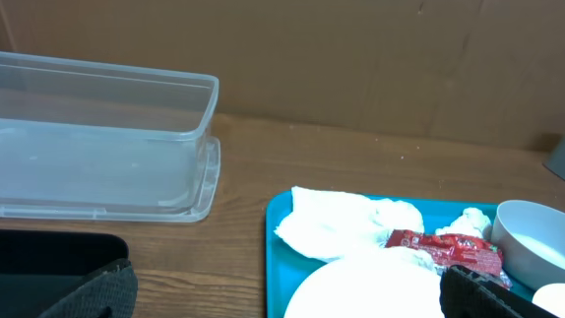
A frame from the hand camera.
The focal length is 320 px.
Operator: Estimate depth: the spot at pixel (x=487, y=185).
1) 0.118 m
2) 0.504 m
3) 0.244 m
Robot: 2)
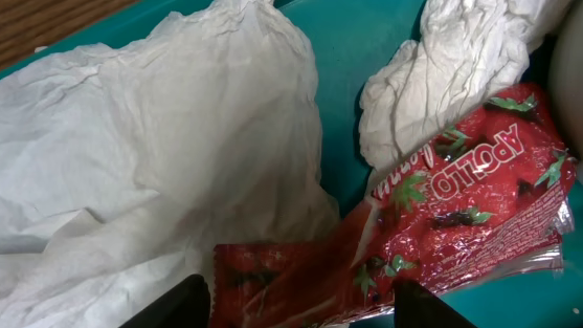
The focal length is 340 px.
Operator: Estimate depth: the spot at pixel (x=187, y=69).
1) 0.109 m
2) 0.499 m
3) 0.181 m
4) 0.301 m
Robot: 1)
